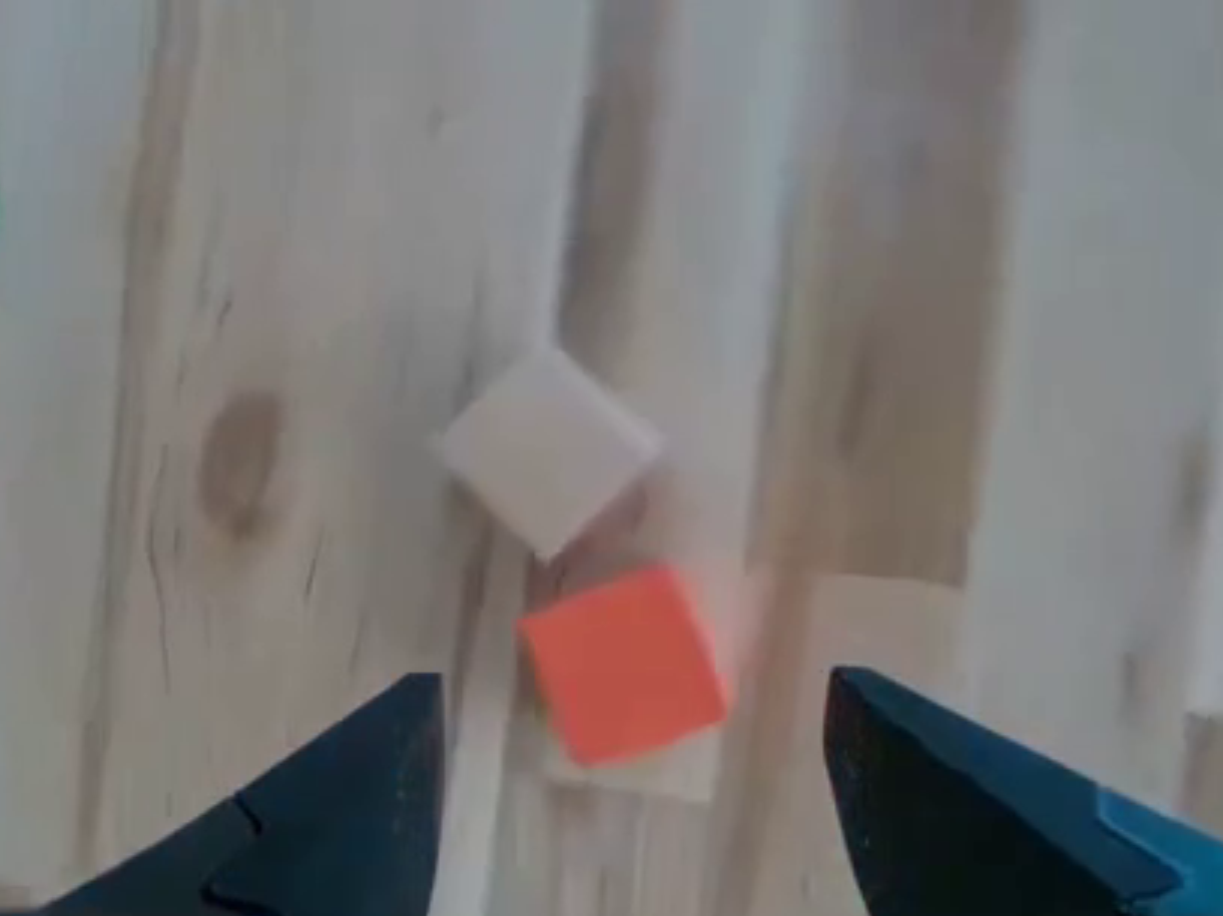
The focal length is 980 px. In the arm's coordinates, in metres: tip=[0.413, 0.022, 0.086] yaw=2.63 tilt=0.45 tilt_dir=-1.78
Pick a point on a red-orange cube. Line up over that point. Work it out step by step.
Red-orange cube: pixel (623, 662)
Going straight down, the gripper lands at: (665, 672)
Gap right in the picture ≈ -0.008 m
Gap up in the picture ≈ 0.001 m
Picture right, in the arm's axes = (cos(yaw), sin(yaw)) = (cos(2.63), sin(2.63)) = (-0.872, 0.490)
Picture up, in the arm's axes = (-sin(yaw), cos(yaw)) = (-0.490, -0.872)
Move = gap right · picture right + gap up · picture up = -0.008 · (-0.872, 0.490) + 0.001 · (-0.490, -0.872) = (0.006, -0.005) m
Goal = tip + move = (0.413, 0.022) + (0.006, -0.005) = (0.419, 0.017) m
Length of the move = √(0.006² + (-0.005)²) = 0.008 m
Lined up to begin with (within 0.02 m)? 0.008 < 0.02, so yes
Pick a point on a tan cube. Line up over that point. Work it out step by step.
Tan cube: pixel (542, 448)
Going straight down, the gripper lands at: (665, 672)
Gap right in the picture ≈ -0.023 m
Gap up in the picture ≈ 0.040 m
Picture right, in the arm's axes = (cos(yaw), sin(yaw)) = (cos(2.63), sin(2.63)) = (-0.872, 0.490)
Picture up, in the arm's axes = (-sin(yaw), cos(yaw)) = (-0.490, -0.872)
Move = gap right · picture right + gap up · picture up = -0.023 · (-0.872, 0.490) + 0.040 · (-0.490, -0.872) = (0.000, -0.046) m
Goal = tip + move = (0.413, 0.022) + (0.000, -0.046) = (0.413, -0.024) m
Length of the move = √(0.000² + (-0.046)²) = 0.046 m
Lined up to begin with (within 0.02 m)? 0.046 ≥ 0.02, so no
